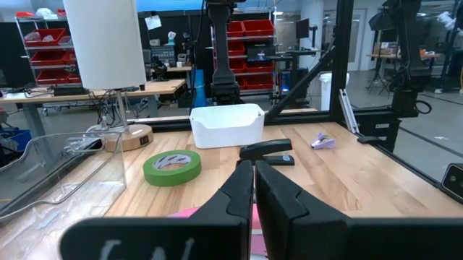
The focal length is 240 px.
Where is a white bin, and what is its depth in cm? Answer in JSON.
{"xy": [222, 134], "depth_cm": 60.3}
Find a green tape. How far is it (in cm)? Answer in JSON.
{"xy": [161, 178], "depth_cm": 45.0}
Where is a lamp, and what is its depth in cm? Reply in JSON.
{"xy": [102, 19], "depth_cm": 52.1}
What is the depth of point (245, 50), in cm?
437.3
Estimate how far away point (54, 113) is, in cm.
394.7
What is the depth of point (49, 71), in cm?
435.3
